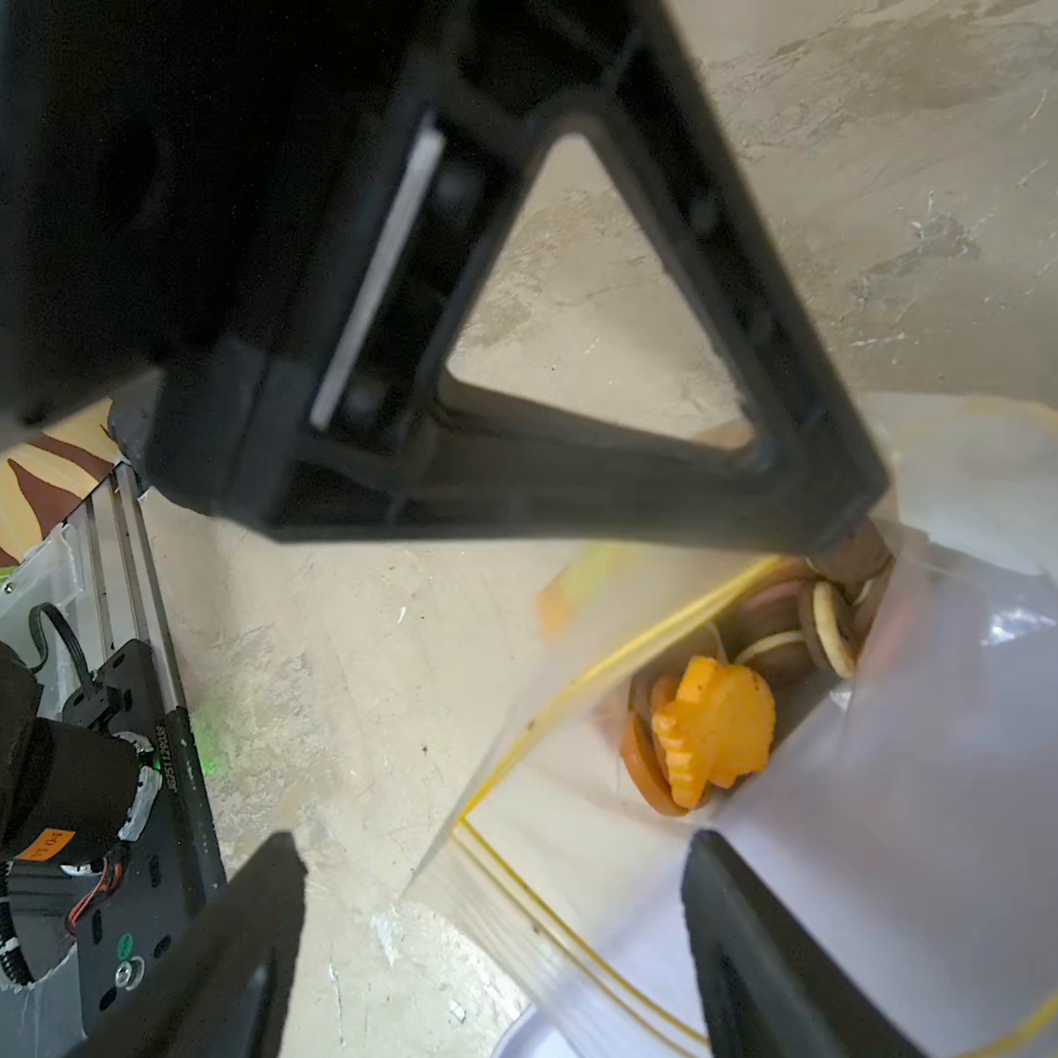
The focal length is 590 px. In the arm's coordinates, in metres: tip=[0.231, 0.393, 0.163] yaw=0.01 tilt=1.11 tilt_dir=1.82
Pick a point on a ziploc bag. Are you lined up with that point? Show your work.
Ziploc bag: pixel (1022, 732)
Going straight down, the gripper lands at: (670, 916)
Error right in the image ≈ 0.118 m
Error up in the image ≈ 0.046 m
Image right, in the arm's axes = (cos(yaw), sin(yaw)) = (cos(0.01), sin(0.01)) = (1.000, 0.010)
Image up, in the arm's axes = (-sin(yaw), cos(yaw)) = (-0.010, 1.000)
Move = error right · image right + error up · image up = 0.118 · (1.000, 0.010) + 0.046 · (-0.010, 1.000) = (0.118, 0.047) m
New position = tip + move = (0.231, 0.393) + (0.118, 0.047) = (0.349, 0.440) m
Distance to move = √(0.118² + 0.047²) = 0.127 m
Lined up (within 0.02 m)? 0.127 ≥ 0.02, so no
